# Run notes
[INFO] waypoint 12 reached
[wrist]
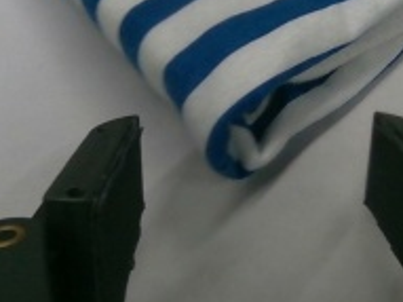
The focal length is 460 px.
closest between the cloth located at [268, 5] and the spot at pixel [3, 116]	The cloth located at [268, 5]
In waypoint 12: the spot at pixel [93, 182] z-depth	7.1 centimeters
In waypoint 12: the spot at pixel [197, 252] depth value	11.3 centimeters
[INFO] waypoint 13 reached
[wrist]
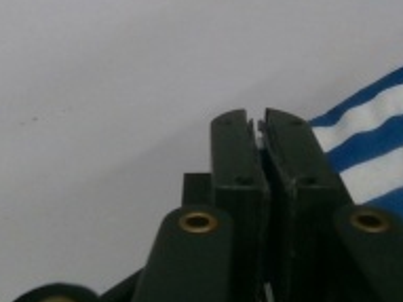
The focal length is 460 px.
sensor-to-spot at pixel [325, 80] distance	27.0 centimeters
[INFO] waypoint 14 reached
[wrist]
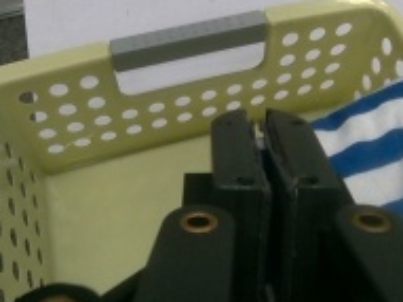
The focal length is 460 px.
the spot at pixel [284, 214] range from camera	8.5 centimeters
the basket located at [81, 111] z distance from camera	23.9 centimeters
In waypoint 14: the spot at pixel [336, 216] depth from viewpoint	7.5 centimeters
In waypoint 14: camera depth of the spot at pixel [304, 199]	8.0 centimeters
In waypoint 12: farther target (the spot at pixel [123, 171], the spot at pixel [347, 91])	The spot at pixel [347, 91]
